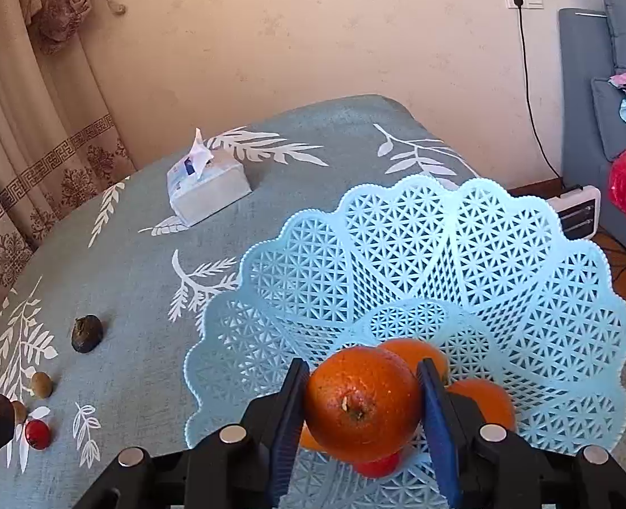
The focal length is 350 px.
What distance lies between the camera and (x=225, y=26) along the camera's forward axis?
0.934 metres

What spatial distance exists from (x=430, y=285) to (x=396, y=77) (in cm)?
108.3

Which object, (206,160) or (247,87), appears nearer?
(206,160)

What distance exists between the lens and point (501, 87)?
107.8cm

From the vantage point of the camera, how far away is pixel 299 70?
1.043 meters

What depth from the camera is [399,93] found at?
1.102 m

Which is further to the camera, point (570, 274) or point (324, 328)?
point (324, 328)

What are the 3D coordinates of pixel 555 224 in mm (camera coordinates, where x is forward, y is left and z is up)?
(148, -124, 18)

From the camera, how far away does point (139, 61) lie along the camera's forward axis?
954mm

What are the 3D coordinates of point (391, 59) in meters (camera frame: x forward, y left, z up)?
(1.032, -0.243, 0.666)

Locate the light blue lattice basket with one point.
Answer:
(477, 261)

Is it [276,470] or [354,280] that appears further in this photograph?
[354,280]

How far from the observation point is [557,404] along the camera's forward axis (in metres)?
0.114

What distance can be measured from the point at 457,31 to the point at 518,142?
0.535m

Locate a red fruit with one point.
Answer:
[378, 468]

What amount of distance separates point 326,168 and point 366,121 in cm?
12.8

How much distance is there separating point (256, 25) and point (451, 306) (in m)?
1.107

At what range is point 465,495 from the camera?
0.054 metres

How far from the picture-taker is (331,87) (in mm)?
1080
